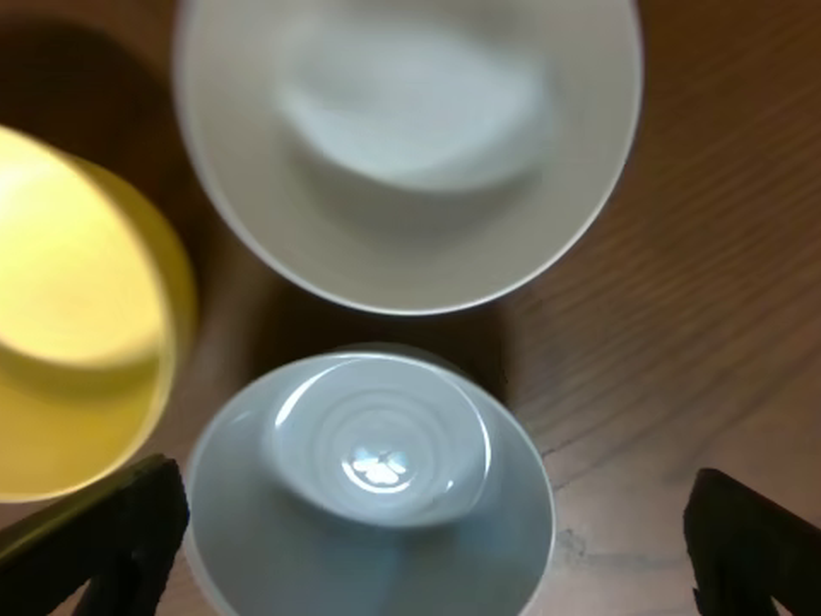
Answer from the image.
From the hand's current position, the yellow bowl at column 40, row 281 is to the left.
The remaining forward travel before the fingers are even with the yellow bowl is 0.116 metres.
